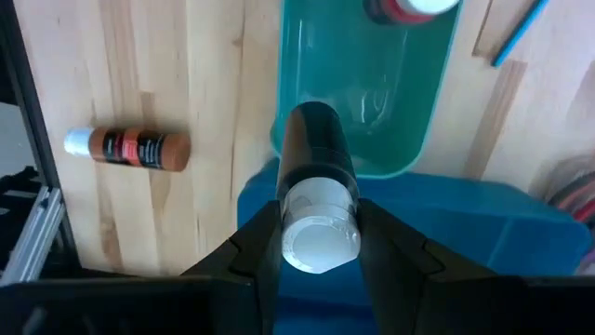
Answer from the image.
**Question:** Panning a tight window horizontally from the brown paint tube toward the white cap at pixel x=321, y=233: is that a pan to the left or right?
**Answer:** Right

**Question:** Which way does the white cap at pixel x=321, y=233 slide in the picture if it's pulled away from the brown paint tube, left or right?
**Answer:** Right

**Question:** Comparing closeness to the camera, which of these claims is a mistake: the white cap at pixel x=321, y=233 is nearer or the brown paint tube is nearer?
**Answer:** The brown paint tube is nearer

